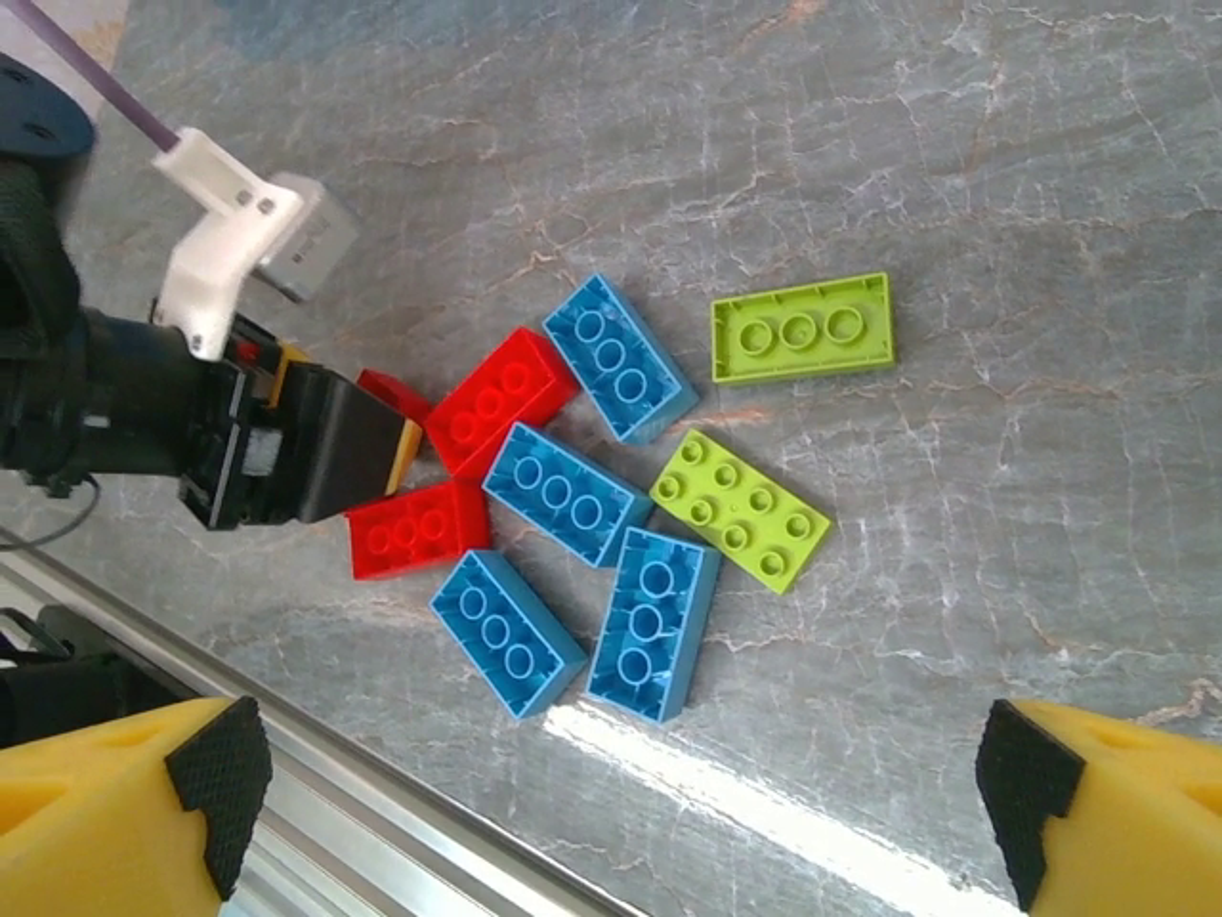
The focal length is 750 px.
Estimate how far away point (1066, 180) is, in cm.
24.4
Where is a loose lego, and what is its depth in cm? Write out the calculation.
Position in the image: (575, 497)
Opposite edges: (540, 531), (587, 461)
Span in pixels = √((587 − 540)² + (531 − 461)²) = 84 px
True span ≈ 3.4 cm
Distance from the camera = focal length × true span ÷ span in pixels = 750 × 3.4 ÷ 84 = 30.4 cm
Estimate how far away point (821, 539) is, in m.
0.260
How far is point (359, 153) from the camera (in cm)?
41.1
